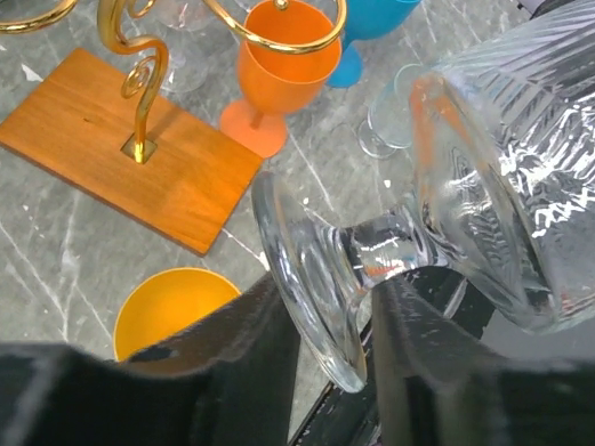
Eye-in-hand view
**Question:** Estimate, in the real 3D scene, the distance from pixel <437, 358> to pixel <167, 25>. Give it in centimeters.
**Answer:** roughly 57.1 cm

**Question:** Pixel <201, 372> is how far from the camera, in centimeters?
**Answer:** roughly 6.4 cm

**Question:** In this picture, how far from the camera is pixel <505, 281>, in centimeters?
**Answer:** roughly 10.0 cm

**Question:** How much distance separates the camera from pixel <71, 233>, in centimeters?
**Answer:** roughly 47.5 cm

